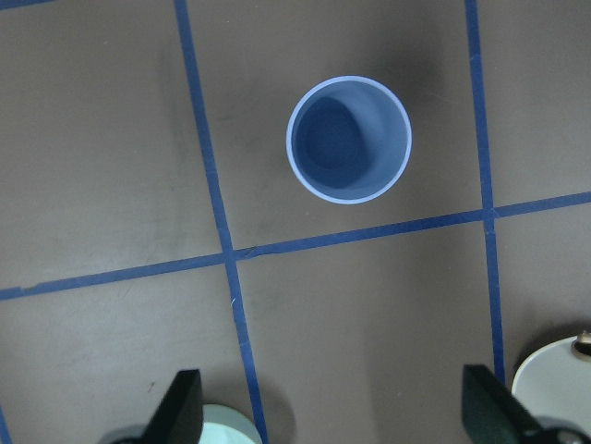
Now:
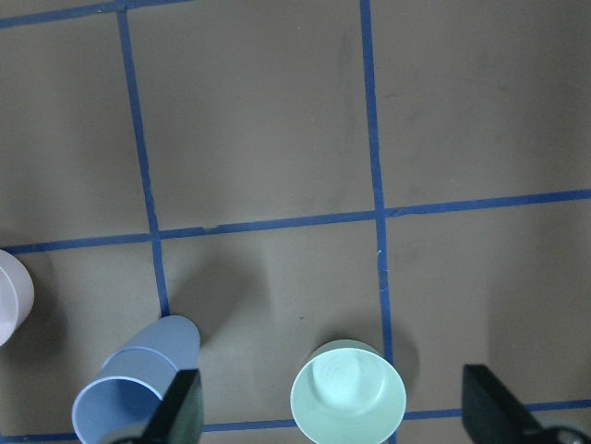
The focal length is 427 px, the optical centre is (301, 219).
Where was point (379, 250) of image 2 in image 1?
[233, 298]
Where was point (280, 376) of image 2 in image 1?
out of view
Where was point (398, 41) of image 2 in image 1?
[226, 55]
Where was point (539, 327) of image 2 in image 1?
[426, 371]
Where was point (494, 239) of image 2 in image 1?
[363, 275]
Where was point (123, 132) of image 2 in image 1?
out of view
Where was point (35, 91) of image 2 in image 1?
out of view
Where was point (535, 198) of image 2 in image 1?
[403, 226]
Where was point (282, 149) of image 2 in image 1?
[103, 189]
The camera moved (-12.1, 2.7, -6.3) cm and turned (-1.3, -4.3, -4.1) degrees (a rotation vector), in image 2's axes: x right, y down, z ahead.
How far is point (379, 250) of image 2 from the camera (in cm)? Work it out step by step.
Same point in image 1: (233, 298)
Lens distortion: small
Without the rotation = (233, 298) rotated by (1.3, 4.3, 4.1) degrees = (261, 283)
Shift in x = 261 - 379 = -118 px
Pixels from centre = 261 - 301 = -40 px
Depth = (focal length · move right - pixels from centre · move ahead) / shift = (427 · (-12.1) - (-40) · (-6.3)) / (-118) = (-5166.7 - 252) / (-118) = -5418.7 / (-118) = 45.9 cm
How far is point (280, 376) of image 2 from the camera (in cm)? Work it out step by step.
Same point in image 1: out of view, so can't triangulate
Estimated depth ≈ 48.8 cm
